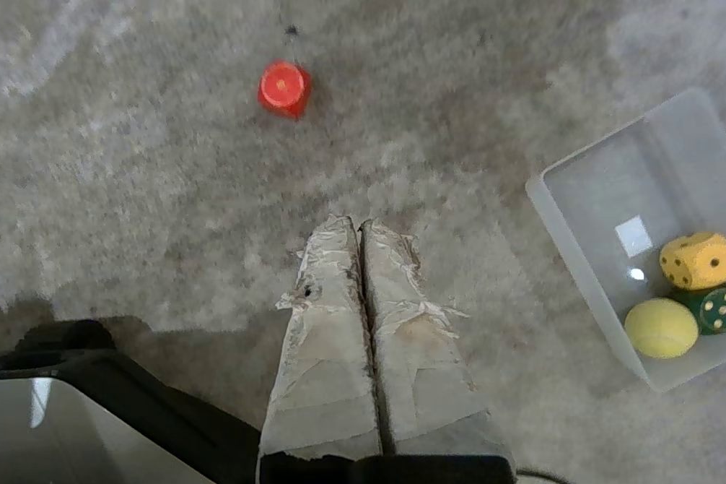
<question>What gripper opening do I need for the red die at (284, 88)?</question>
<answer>About 5.7cm.</answer>
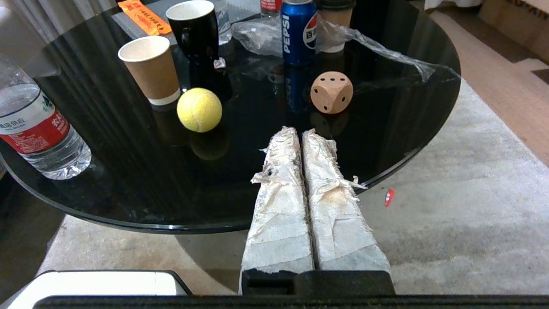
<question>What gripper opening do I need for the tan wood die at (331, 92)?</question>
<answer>About 6.8cm.</answer>
